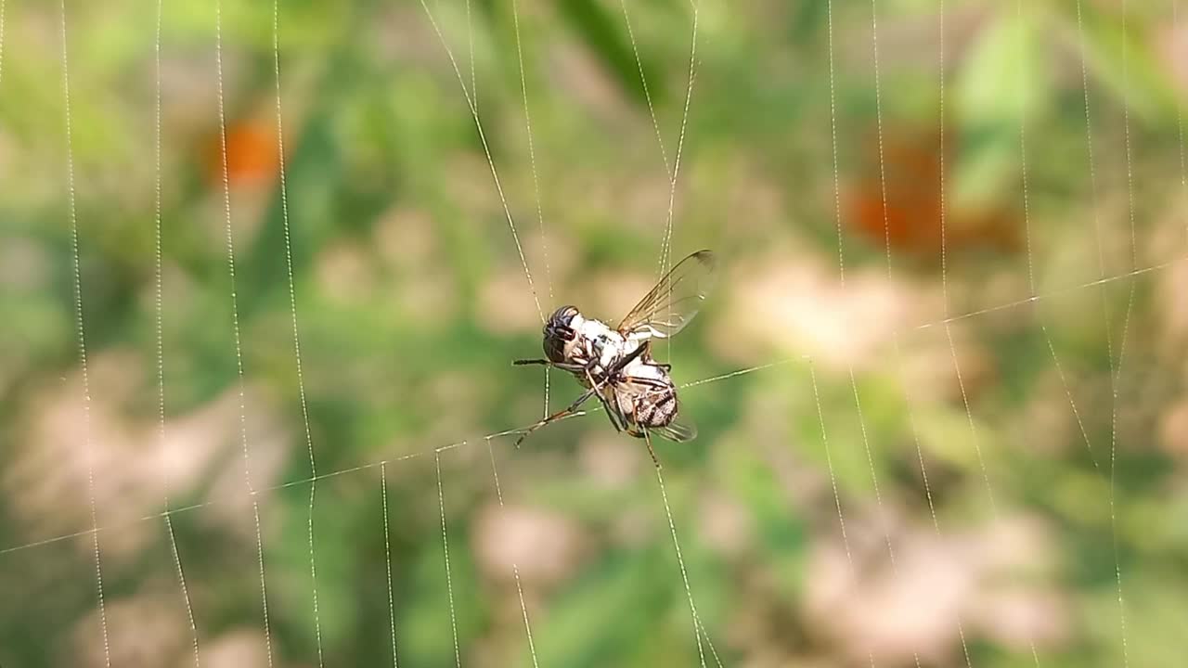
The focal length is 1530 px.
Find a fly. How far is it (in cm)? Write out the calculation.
Position in the image: (631, 355)
Edges: (517, 443), (712, 253)
Size in pixels = √((712 − 517)² + (443 − 253)²) = 272 px
Actual size ≈ 1.1 cm
Distance from the camera = focal length × actual size / size in pixels = 1530 × 1.1 / 272 = 6.2 cm
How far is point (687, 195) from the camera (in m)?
0.084
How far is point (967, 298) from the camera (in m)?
0.089
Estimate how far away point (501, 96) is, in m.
0.076
